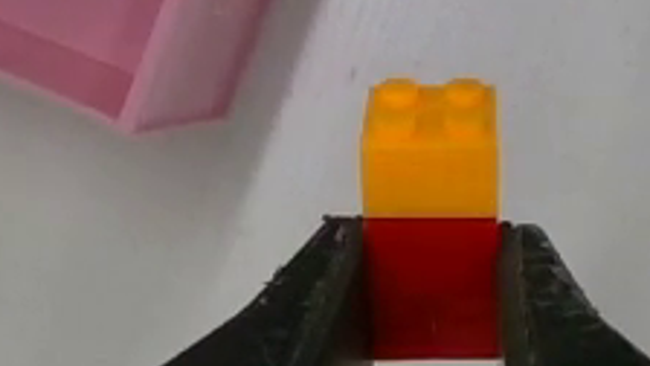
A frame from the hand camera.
Which side of the frame should the arm head for if it wants to avoid the small red plastic brick at pixel [430, 268]: left or right? Left
To push the small orange plastic brick at pixel [430, 137] aside, should the gripper travel along the right or left part of the frame? Right
If the camera had to face the small red plastic brick at pixel [430, 268] squarely, which way would it rotate, left or right? Right
